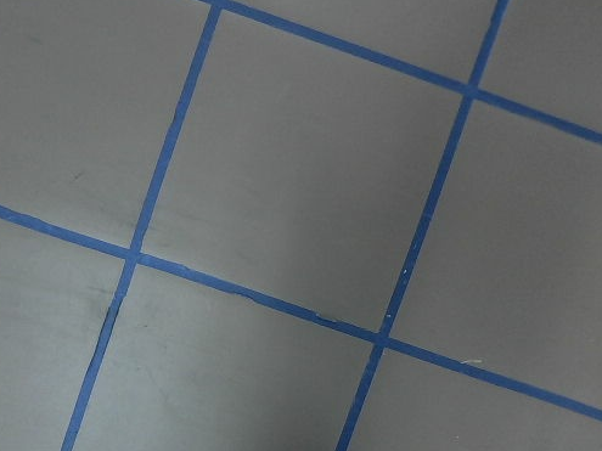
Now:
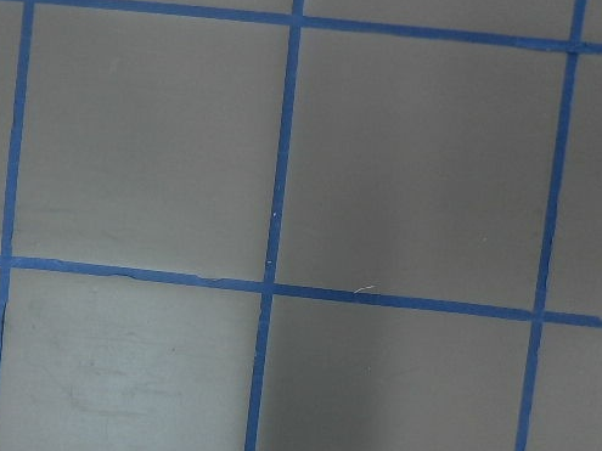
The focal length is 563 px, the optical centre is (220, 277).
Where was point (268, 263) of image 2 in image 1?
[387, 316]
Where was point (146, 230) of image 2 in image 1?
[278, 258]
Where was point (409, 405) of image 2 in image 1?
out of view
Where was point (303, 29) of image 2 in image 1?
[475, 101]
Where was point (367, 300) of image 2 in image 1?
[471, 373]
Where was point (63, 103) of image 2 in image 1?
[227, 115]
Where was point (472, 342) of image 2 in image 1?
[557, 433]
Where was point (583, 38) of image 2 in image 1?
out of view
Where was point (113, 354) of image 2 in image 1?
[217, 370]
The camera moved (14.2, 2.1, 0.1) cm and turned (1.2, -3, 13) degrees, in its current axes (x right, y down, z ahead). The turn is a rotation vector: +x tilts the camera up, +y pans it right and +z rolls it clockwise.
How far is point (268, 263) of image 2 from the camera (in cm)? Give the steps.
In image 1: (387, 316)
Lens distortion: small
Without the rotation = (387, 316) rotated by (-1.2, 3, -13) degrees = (426, 286)
Shift in x = 426 - 268 = 158 px
Pixels from centre = 426 - 220 = 206 px
Depth = (focal length * move right - pixels from centre * move ahead) / shift = (563 * 14.2 - 206 * 0.1) / 158 = (7994.6 - 20.6) / 158 = 7974 / 158 = 50.5 cm
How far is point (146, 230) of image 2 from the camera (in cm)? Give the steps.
In image 1: (278, 258)
Lens distortion: small
Without the rotation = (278, 258) rotated by (-1.2, 3, -13) degrees = (303, 254)
Shift in x = 303 - 146 = 157 px
Pixels from centre = 303 - 220 = 83 px
Depth = (focal length * move right - pixels from centre * move ahead) / shift = (563 * 14.2 - 83 * 0.1) / 157 = (7994.6 - 8.3) / 157 = 7986.3 / 157 = 50.9 cm
